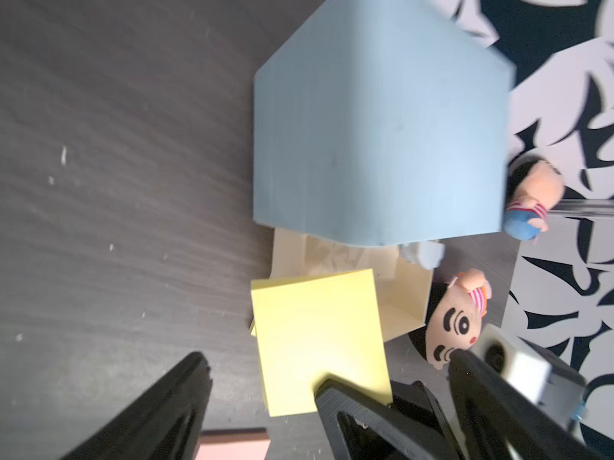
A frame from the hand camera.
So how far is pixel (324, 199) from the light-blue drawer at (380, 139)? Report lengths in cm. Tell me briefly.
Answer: Straight-line distance, pixel (324, 199) to the light-blue drawer at (380, 139): 4.4 cm.
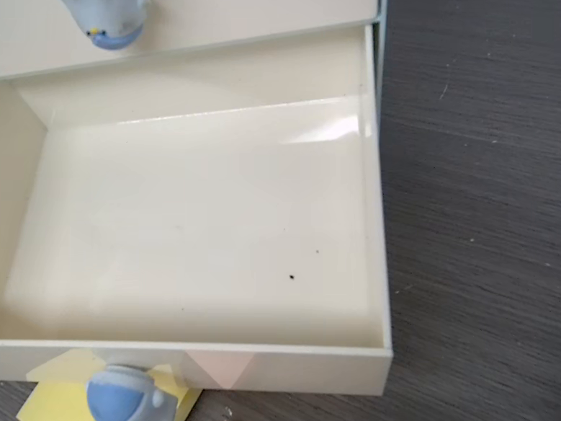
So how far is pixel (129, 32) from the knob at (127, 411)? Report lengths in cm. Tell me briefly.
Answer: Straight-line distance, pixel (129, 32) to the knob at (127, 411): 11.4 cm.
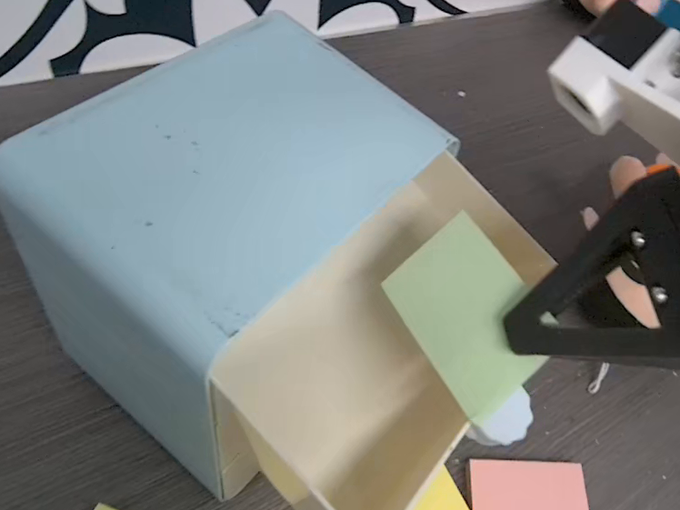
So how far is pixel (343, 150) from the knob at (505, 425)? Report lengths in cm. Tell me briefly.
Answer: Straight-line distance, pixel (343, 150) to the knob at (505, 425): 14.1 cm.
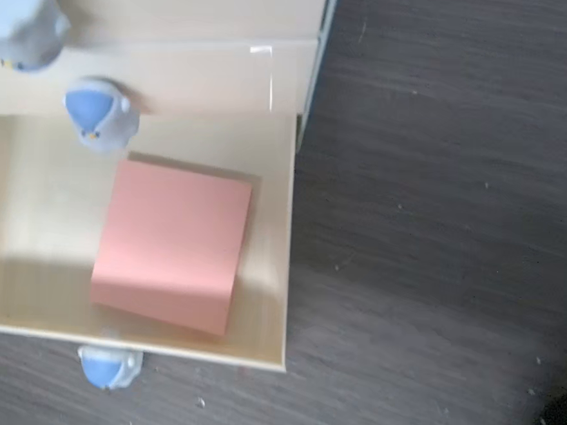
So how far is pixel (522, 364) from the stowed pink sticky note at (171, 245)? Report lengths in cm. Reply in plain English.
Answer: Straight-line distance, pixel (522, 364) to the stowed pink sticky note at (171, 245): 17.8 cm.
